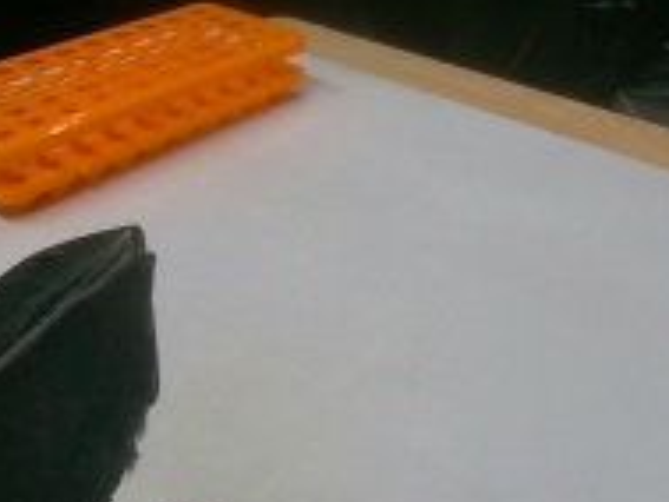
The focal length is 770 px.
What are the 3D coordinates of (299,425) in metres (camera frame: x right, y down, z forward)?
(-0.013, 0.071, 0.321)

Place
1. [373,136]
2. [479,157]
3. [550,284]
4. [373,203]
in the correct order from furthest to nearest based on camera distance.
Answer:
[373,136] → [479,157] → [373,203] → [550,284]

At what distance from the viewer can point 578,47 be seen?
1756 millimetres

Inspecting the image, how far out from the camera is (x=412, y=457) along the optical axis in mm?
302

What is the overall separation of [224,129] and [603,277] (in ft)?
0.945

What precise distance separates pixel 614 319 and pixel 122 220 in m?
0.279

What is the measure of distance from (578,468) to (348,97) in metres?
0.363

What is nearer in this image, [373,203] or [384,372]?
[384,372]

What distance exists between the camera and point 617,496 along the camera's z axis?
0.277 metres

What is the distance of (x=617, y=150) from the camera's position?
523mm

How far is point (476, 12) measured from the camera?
1630 millimetres

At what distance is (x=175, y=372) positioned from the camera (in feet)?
1.163

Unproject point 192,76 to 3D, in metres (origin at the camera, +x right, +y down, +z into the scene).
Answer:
(-0.090, -0.115, 0.514)

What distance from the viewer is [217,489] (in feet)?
0.984

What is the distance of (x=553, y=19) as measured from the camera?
1.608 m

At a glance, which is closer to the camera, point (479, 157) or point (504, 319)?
point (504, 319)

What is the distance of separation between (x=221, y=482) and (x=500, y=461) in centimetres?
10.7

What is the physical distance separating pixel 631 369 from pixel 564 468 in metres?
0.065

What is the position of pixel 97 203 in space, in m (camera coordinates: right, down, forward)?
(-0.138, -0.029, 0.479)

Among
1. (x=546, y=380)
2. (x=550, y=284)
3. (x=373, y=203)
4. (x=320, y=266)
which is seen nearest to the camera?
(x=546, y=380)

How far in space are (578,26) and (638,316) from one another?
1.530 metres

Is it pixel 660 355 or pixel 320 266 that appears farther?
pixel 320 266

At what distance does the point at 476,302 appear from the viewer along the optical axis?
14.75 inches
